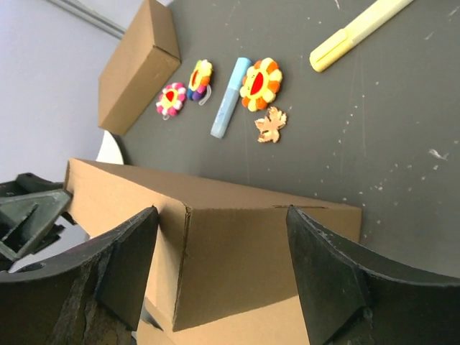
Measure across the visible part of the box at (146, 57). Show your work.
Real size ≈ 30.0 cm
Edges: (105, 129), (171, 15)
Apparent size = √((171 - 105)² + (129 - 15)²) = 132 px
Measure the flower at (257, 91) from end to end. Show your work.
Real size ≈ 6.9 cm
Edges: (249, 110), (272, 58)
Apparent size = √((272 - 249)² + (110 - 58)²) = 57 px
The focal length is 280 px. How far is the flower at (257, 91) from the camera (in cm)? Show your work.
Depth = focal length × real size / apparent size = 280 × 6.9 / 57 = 33.9 cm
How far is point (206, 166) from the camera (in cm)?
43.0
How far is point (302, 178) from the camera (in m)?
0.30
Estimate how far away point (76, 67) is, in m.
0.79
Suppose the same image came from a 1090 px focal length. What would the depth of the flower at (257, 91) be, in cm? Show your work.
Depth = focal length × real size / apparent size = 1090 × 6.9 / 57 = 131.9 cm
